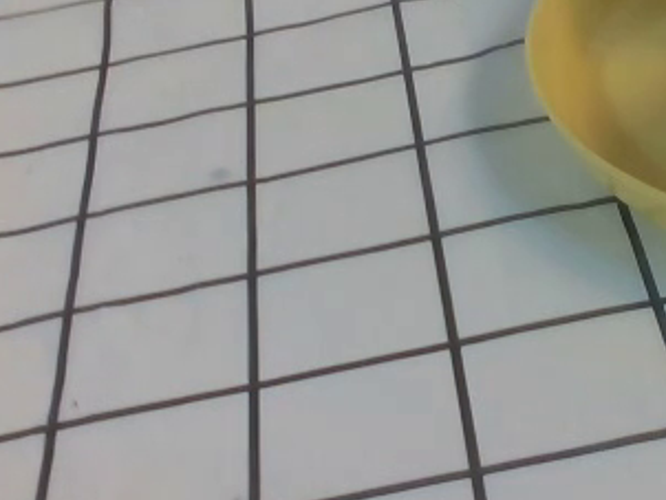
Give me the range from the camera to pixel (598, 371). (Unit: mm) 290 millimeters or so.
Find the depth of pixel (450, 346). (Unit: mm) It's 307 millimeters away.
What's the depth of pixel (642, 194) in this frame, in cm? I'd estimate 30.4 centimeters.
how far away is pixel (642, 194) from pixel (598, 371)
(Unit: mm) Roughly 44 millimeters in a straight line.
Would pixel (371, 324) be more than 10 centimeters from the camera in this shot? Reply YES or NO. YES
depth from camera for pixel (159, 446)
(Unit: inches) 12.1 inches from the camera.
